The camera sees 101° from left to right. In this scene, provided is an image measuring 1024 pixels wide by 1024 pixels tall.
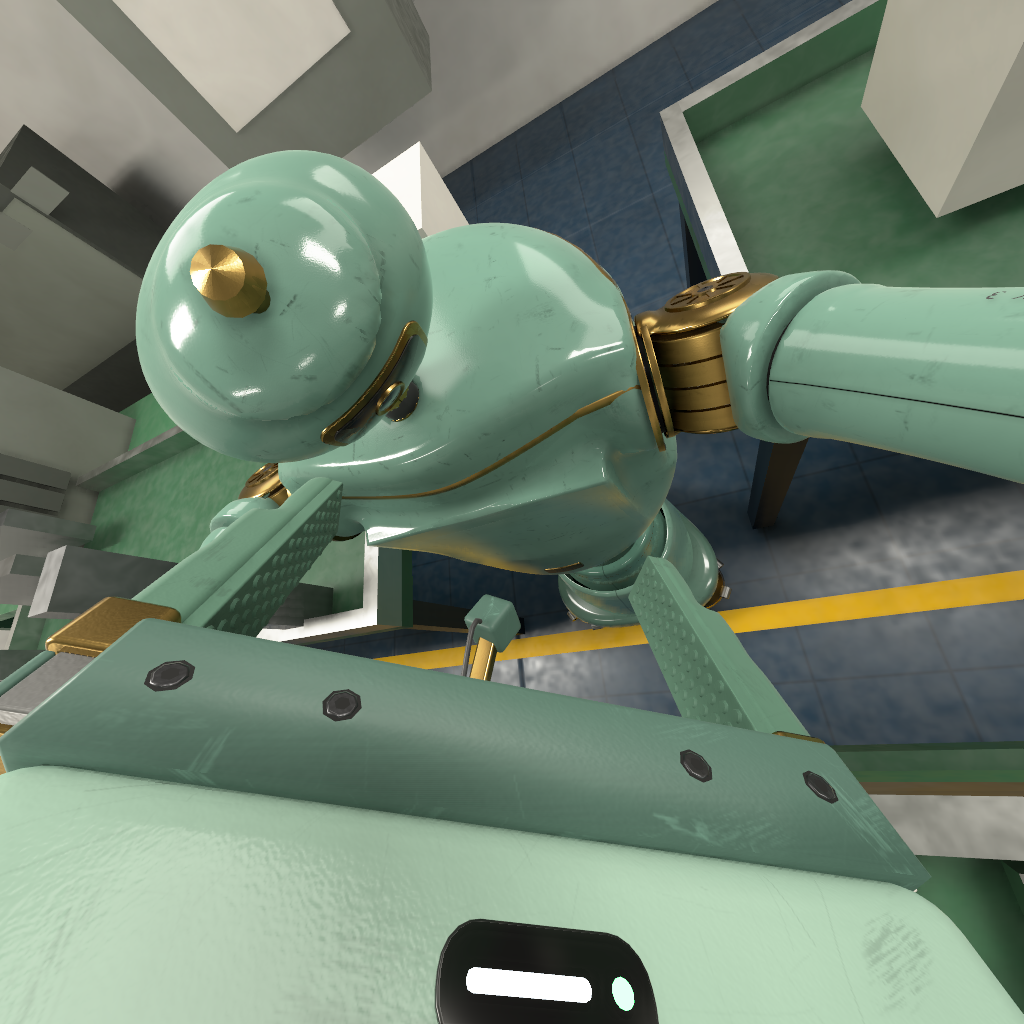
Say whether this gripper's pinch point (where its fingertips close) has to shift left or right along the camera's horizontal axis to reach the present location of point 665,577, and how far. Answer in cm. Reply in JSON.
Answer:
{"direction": "right", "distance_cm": 5.8}

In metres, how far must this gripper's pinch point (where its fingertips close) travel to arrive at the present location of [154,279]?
0.180

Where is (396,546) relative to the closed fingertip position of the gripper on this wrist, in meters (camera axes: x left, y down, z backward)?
(0.130, 0.029, -0.337)

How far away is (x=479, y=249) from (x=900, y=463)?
1484 millimetres

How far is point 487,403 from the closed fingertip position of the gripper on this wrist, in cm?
18.1

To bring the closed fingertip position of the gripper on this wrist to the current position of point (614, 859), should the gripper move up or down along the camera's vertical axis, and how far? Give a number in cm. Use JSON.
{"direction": "down", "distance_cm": 2.7}

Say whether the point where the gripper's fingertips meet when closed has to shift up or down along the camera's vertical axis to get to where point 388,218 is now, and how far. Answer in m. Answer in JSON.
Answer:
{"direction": "up", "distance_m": 0.151}

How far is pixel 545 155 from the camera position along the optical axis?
7.678 ft

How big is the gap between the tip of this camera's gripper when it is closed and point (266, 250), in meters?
0.143

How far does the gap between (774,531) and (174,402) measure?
4.955 ft

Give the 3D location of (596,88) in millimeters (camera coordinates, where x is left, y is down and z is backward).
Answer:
(-469, -2350, -2315)

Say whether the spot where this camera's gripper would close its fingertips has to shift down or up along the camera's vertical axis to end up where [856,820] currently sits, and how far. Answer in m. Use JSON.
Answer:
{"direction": "down", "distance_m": 0.032}

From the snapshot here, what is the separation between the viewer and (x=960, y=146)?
1.894 ft

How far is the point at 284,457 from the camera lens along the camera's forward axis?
0.229m

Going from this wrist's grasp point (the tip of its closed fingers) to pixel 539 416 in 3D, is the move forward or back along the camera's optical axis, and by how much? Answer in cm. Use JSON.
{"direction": "forward", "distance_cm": 16.5}

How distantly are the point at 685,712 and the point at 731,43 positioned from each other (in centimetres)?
311.5

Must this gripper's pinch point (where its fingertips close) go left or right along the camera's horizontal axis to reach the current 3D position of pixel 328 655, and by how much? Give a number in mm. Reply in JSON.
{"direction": "left", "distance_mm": 21}

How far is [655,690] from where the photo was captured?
1345 mm

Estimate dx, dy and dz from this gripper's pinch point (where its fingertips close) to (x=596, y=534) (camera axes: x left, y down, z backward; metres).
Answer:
(-0.116, 0.018, -0.394)

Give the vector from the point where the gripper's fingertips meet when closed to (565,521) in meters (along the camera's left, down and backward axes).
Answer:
(-0.067, -0.001, -0.324)
